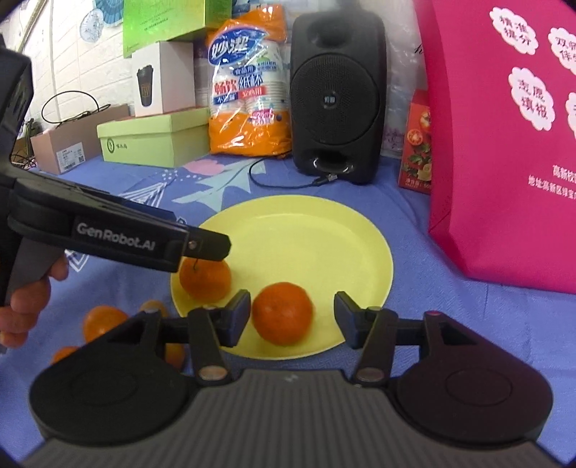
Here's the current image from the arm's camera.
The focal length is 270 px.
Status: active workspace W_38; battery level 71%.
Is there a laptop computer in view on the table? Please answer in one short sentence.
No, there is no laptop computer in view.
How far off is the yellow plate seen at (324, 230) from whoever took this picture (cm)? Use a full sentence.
The yellow plate seen at (324, 230) has a depth from the camera of 26.8 centimetres.
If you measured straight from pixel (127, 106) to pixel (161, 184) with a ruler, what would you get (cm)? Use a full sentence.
Measured point to point, pixel (127, 106) and pixel (161, 184) are 46.0 centimetres apart.
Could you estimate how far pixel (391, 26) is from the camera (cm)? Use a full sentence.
From where the picture was taken, pixel (391, 26) is about 30.2 centimetres away.
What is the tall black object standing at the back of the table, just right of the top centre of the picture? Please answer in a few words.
A black loudspeaker
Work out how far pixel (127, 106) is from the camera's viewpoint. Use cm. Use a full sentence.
As far as I can tell, pixel (127, 106) is 60.6 centimetres from the camera.
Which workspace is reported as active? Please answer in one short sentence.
The active workspace is W_38.
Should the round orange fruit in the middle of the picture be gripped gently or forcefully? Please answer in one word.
Gently
